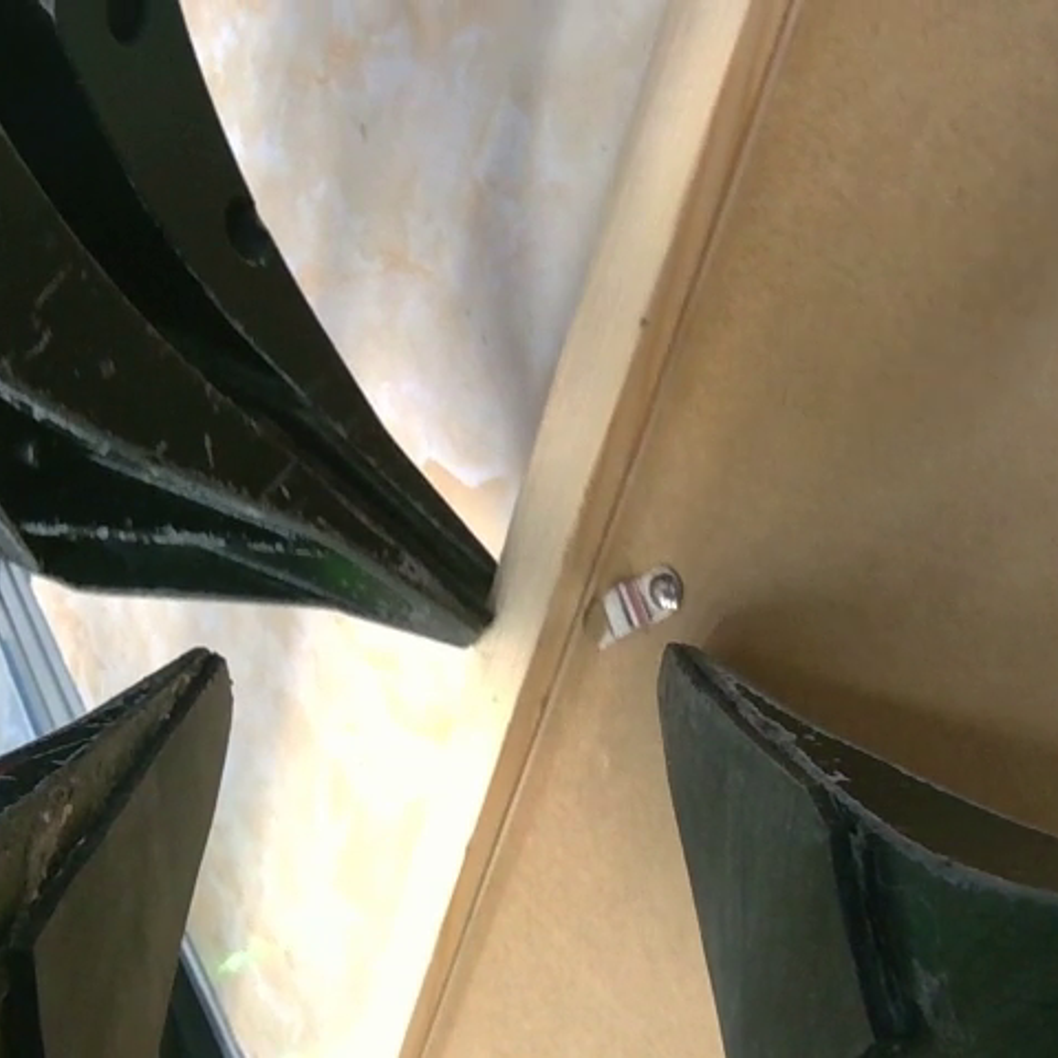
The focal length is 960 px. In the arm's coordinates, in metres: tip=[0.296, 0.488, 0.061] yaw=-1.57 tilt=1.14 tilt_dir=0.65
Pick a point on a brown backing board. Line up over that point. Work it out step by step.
Brown backing board: at (1017, 483)
Going straight down, the gripper lands at: (575, 649)
Offset right in the image ≈ 0.071 m
Offset up in the image ≈ 0.029 m
Image right, in the arm's axes = (cos(yaw), sin(yaw)) = (cos(-1.57), sin(-1.57)) = (0.001, -1.000)
Image up, in the arm's axes = (-sin(yaw), cos(yaw)) = (1.000, 0.001)
Move = offset right × image right + offset up × image up = 0.071 × (0.001, -1.000) + 0.029 × (1.000, 0.001) = (0.029, -0.071) m
New position = tip + move = (0.296, 0.488) + (0.029, -0.071) = (0.325, 0.417) m
Length of the move = √(0.029² + (-0.071)²) = 0.077 m
Lined up to begin with (within 0.02 m)? 0.077 ≥ 0.02, so no
